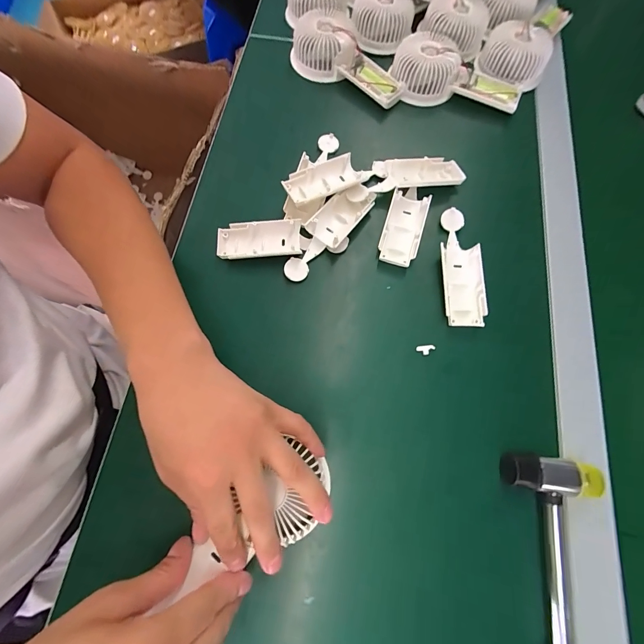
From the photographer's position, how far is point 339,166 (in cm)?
36.4

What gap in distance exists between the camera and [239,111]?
0.493 meters

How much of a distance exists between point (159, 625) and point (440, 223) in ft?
1.287

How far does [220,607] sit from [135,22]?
6.098 feet

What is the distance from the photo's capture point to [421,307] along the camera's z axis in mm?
342

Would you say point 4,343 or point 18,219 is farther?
point 18,219

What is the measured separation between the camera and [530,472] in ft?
0.897

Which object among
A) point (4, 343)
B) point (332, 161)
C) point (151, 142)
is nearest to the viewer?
point (4, 343)

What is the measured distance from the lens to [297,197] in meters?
0.350

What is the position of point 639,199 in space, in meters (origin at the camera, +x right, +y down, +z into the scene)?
(0.583, -0.225, 0.624)

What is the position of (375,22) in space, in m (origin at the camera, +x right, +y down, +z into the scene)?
(0.065, -0.367, 0.416)

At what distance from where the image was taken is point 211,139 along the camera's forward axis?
510 mm

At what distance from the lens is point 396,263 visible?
0.352m

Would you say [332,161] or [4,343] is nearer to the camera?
[4,343]

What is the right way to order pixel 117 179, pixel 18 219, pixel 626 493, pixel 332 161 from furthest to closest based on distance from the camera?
1. pixel 626 493
2. pixel 18 219
3. pixel 332 161
4. pixel 117 179

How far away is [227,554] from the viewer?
22.6 cm

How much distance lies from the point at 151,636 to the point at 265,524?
0.075 meters

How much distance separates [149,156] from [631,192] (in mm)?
950

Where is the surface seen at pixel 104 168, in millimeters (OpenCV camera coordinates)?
(-187, -132, 292)

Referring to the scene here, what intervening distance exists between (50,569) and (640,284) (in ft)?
3.636

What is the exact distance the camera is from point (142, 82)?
0.628 m

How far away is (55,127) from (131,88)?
0.481 meters

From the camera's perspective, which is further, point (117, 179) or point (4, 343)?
point (117, 179)
